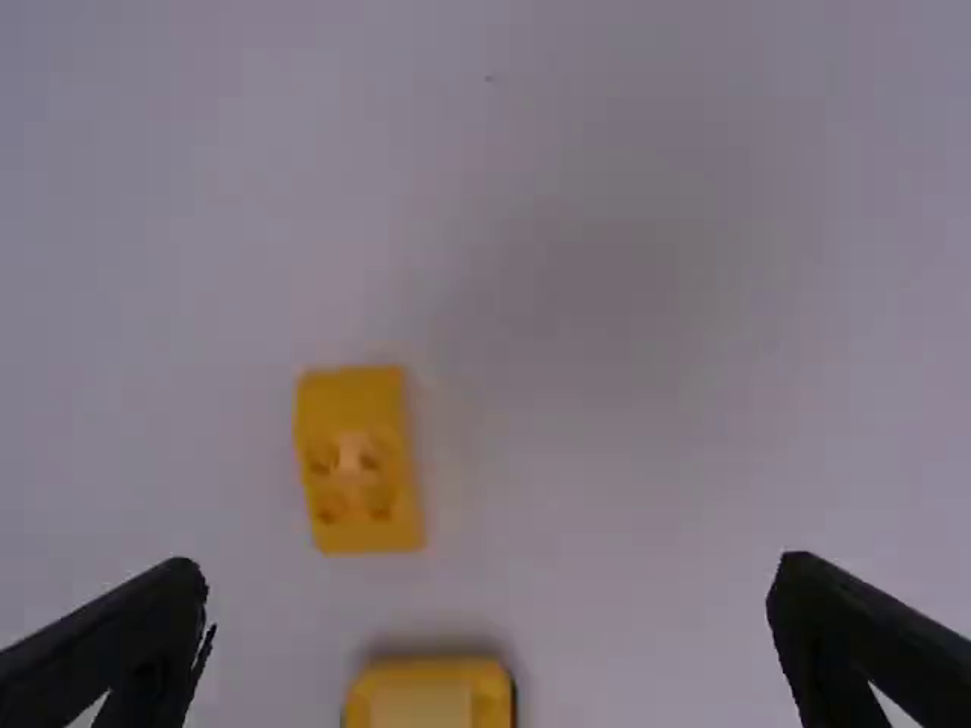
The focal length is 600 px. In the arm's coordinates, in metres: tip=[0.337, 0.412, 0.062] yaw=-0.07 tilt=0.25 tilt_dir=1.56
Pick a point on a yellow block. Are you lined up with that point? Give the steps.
Yellow block: pixel (358, 460)
Going straight down, the gripper lands at: (496, 420)
Gap right in the image ≈ -0.040 m
Gap up in the image ≈ -0.007 m
Image right, in the arm's axes = (cos(yaw), sin(yaw)) = (cos(-0.07), sin(-0.07)) = (0.998, -0.070)
Image up, in the arm's axes = (-sin(yaw), cos(yaw)) = (0.070, 0.998)
Move = gap right × image right + gap up × image up = -0.040 × (0.998, -0.070) + (-0.007) × (0.070, 0.998) = (-0.040, -0.004) m
Target = tip + move = (0.337, 0.412) + (-0.040, -0.004) = (0.297, 0.408) m
Distance to move = √((-0.040)² + (-0.004)²) = 0.040 m
Lined up (within 0.02 m)? 0.040 ≥ 0.02, so no
